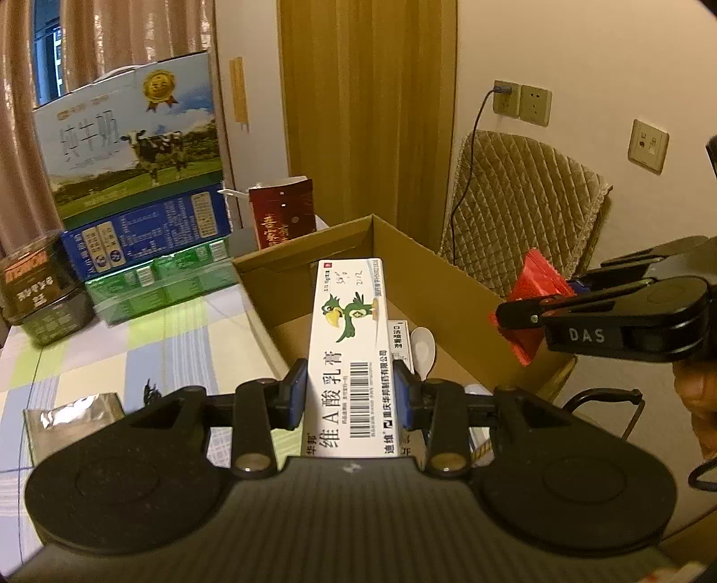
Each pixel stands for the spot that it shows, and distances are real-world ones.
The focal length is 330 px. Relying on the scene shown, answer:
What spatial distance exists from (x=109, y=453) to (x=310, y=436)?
0.077 metres

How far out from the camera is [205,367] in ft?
1.370

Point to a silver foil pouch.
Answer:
[72, 417]

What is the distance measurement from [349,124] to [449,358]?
567 mm

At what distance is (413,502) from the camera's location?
0.169 ft

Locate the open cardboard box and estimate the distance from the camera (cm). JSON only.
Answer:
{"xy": [448, 287], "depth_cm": 38.1}

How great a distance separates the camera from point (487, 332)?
34.5 cm

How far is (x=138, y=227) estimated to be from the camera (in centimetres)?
42.2

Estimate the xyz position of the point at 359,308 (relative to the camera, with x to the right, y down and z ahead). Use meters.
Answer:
(0.002, 0.009, 0.164)

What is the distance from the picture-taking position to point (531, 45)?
1.770 ft

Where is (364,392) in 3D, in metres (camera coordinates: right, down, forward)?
(0.003, 0.041, 0.131)

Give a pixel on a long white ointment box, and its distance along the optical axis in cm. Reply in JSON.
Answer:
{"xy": [352, 350], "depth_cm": 14.6}

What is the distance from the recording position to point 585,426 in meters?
0.064

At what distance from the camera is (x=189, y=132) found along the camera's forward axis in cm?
38.2

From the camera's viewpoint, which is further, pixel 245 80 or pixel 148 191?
pixel 245 80

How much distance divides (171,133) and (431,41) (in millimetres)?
676

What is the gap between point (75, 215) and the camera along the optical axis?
1.160ft

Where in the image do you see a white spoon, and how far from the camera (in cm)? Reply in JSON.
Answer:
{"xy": [424, 345], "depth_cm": 42.3}

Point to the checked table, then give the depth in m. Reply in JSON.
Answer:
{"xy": [148, 341], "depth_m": 0.451}

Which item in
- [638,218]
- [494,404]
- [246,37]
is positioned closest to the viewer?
[494,404]

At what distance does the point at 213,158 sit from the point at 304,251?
0.192 m

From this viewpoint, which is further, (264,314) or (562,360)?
(264,314)

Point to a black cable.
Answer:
(150, 390)
